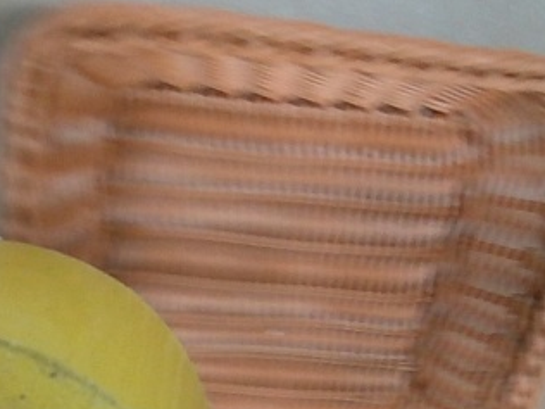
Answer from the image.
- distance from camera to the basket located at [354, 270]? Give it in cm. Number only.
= 33.3
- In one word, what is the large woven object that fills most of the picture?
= Basket
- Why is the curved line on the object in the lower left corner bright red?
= The curved line is not bright red; it is a dark, greyish colour.
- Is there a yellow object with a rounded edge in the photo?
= Yes, an object of that description is visible.
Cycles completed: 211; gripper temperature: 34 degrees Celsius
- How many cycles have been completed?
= 211 cycles
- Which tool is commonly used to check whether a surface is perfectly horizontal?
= A spirit level
